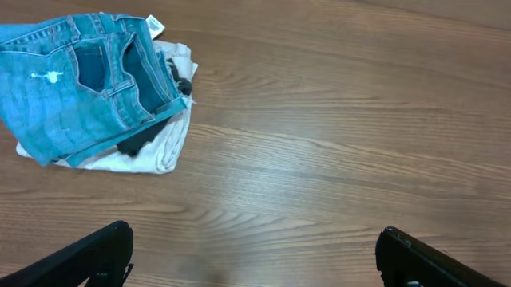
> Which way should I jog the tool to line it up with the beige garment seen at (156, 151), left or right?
The beige garment seen at (156, 151)? left.
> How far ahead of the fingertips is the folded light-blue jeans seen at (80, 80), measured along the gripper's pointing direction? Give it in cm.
I'd say 32.3cm.
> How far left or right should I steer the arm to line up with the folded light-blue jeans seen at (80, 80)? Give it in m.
Something like 0.270m to the left.
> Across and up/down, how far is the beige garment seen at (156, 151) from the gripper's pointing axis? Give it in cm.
You'd move 17.4cm to the left and 13.5cm down.
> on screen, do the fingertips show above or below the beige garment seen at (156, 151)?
The fingertips appear below the beige garment seen at (156, 151) in the photo.
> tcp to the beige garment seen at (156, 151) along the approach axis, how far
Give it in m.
That'd be 0.323m.
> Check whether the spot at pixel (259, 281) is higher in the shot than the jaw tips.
No.
